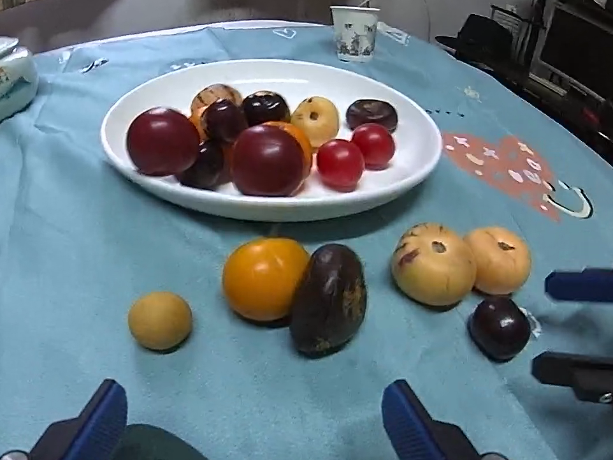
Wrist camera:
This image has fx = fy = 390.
Operator: To slide the paper cup until it touches the orange fruit at (261, 275), which way, left or right, must the paper cup be pushed as seen in the image?
Options: right | left
Robot: left
Operator: After an up-down flip of the picture, where would the small round yellow fruit at (158, 318) sit relative to the dark brown fruit at (329, 304): right or left?
Options: right | left
Robot: left
Operator: If the two were slid sideways, each keeping its distance from the camera, until they overlapped in the picture, which of the paper cup or the small round yellow fruit at (158, 318) would be partly hidden?
Options: the paper cup | the small round yellow fruit
Robot: the paper cup
Operator: Loading items starting from the right side of the image, is the small round yellow fruit at (158, 318) loaded after or before the paper cup?
Options: before | after
Robot: after
